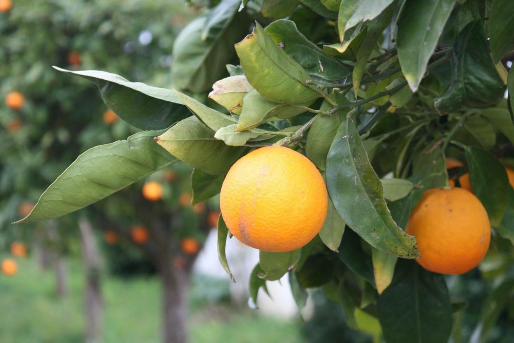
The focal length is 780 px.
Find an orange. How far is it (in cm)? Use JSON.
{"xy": [274, 199], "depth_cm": 51.8}
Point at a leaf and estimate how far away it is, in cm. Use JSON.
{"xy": [100, 175], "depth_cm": 56.8}
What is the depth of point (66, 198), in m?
0.567
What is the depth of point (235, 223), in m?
0.526
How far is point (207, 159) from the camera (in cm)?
54.8
